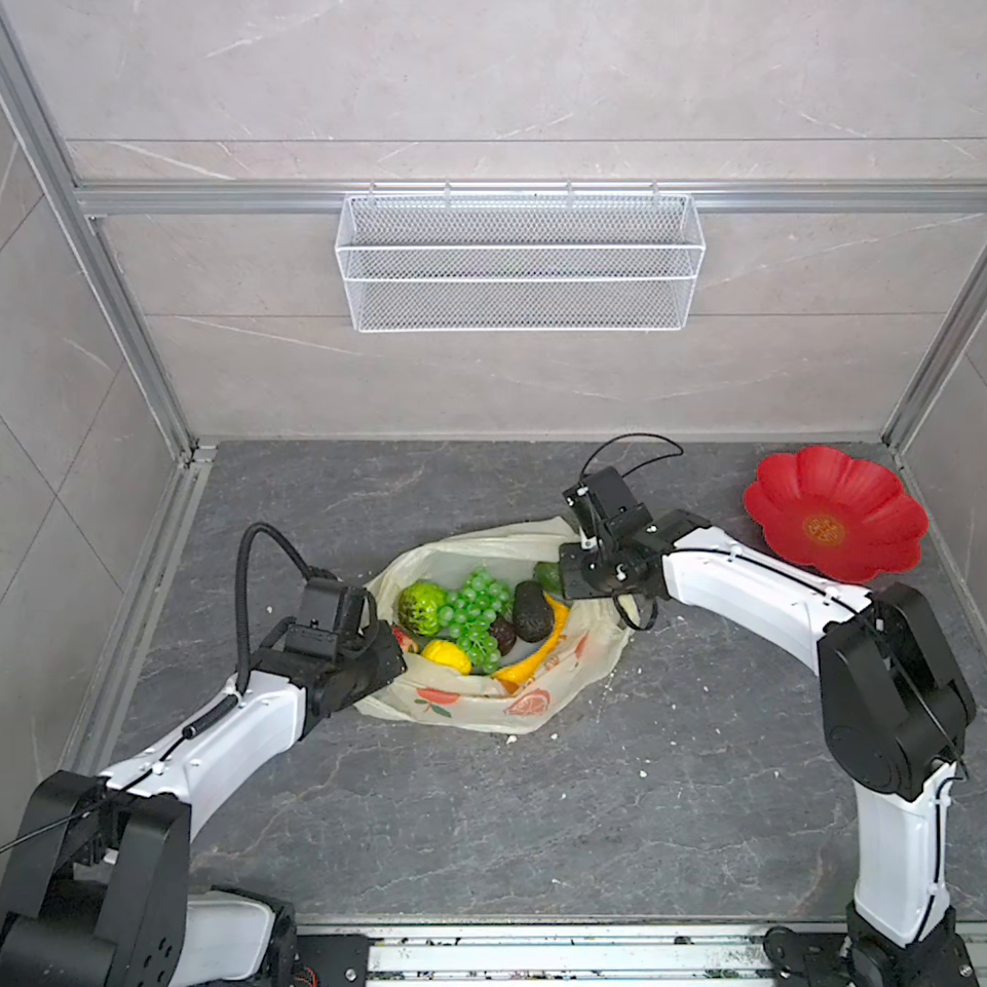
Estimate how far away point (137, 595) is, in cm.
110.5
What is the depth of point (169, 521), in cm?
117.8
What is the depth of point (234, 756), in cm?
53.8
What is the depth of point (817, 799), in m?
0.87
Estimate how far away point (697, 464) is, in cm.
120.5
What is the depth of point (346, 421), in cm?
123.9
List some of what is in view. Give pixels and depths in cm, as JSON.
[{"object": "white wire mesh basket", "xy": [394, 275], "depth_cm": 95.5}]
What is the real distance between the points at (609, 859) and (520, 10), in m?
0.92
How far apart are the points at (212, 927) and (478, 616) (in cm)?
45.6
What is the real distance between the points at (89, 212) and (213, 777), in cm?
76.7
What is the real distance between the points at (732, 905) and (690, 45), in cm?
92.8
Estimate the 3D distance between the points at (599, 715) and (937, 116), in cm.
81.9
